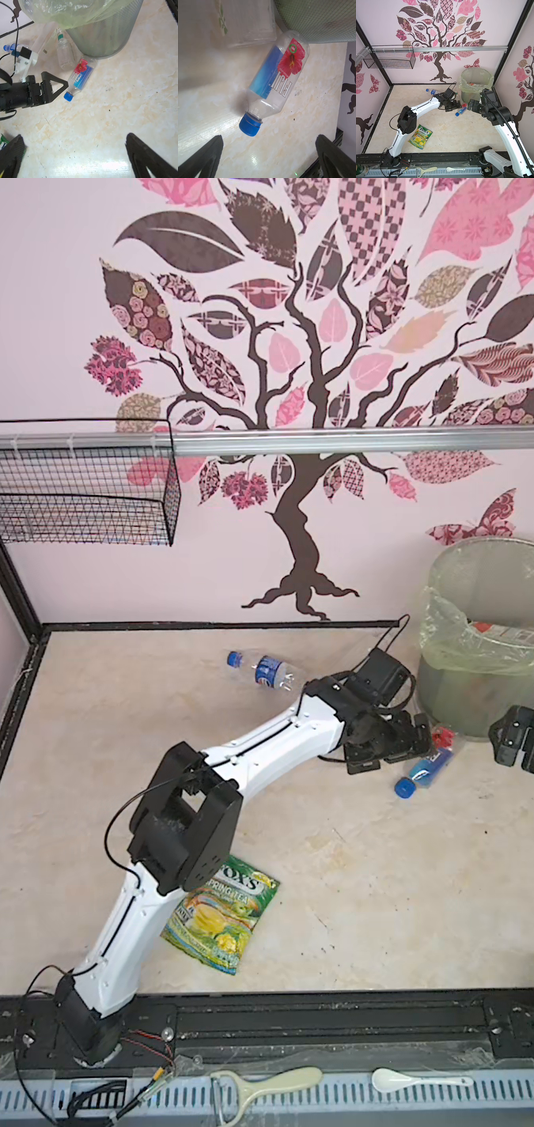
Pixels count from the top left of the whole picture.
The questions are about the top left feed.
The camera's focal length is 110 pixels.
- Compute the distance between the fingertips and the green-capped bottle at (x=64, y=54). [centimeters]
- 33.6 cm, roughly.
